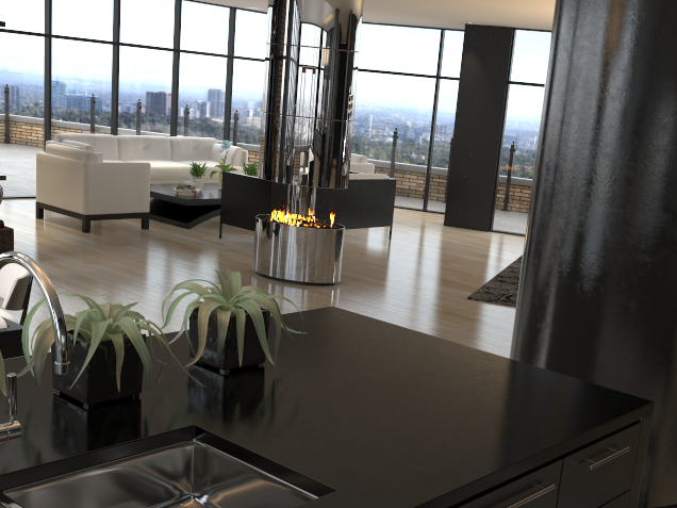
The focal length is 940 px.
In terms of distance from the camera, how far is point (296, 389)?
2288mm

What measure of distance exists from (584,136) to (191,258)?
6327mm

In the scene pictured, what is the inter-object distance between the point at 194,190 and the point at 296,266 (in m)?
3.20

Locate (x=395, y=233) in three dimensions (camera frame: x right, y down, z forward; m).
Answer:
(0.74, -0.26, 12.13)

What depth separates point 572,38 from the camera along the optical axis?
3.55m

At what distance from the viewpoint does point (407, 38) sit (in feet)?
47.4

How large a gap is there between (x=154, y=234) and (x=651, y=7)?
7.83m

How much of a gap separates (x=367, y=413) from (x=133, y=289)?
5987 millimetres

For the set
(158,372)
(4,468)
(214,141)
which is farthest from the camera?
(214,141)

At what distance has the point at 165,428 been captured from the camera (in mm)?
1971

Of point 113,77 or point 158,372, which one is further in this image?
point 113,77

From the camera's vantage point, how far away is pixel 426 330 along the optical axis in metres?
7.29

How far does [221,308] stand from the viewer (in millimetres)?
2402

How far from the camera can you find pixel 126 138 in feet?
42.5

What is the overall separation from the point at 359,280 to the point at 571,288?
5412 millimetres

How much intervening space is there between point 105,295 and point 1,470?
600cm

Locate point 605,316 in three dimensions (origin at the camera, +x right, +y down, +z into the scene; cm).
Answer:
(104, 24, 359)

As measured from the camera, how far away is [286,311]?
24.7ft

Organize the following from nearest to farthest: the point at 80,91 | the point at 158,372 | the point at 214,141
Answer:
the point at 158,372 < the point at 80,91 < the point at 214,141

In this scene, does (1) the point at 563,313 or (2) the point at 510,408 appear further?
(1) the point at 563,313

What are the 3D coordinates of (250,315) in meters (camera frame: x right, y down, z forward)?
(-0.22, 0.15, 2.34)

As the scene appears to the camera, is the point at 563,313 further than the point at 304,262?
No

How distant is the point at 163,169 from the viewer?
41.7 ft
